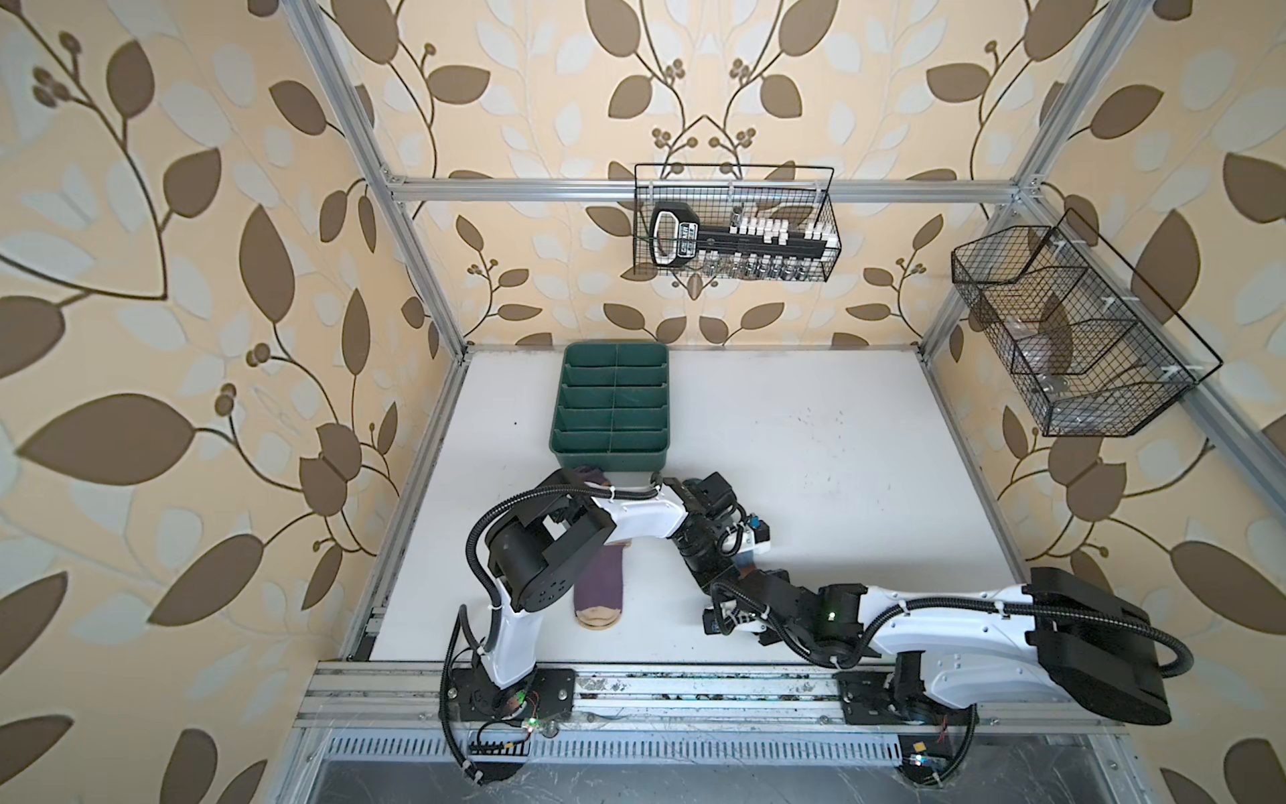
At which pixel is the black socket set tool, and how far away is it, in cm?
(678, 238), 85.2 cm
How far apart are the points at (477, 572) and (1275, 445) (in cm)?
88.4
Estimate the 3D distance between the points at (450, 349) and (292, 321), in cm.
52.4
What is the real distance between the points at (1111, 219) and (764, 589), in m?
0.770
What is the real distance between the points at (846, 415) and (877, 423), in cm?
7.0
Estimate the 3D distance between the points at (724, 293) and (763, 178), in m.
0.275
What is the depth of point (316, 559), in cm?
78.3
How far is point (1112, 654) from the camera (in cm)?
42.6
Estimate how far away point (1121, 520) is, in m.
0.745
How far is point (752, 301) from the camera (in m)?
1.151
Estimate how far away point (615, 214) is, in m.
0.983
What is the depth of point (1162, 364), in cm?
64.3
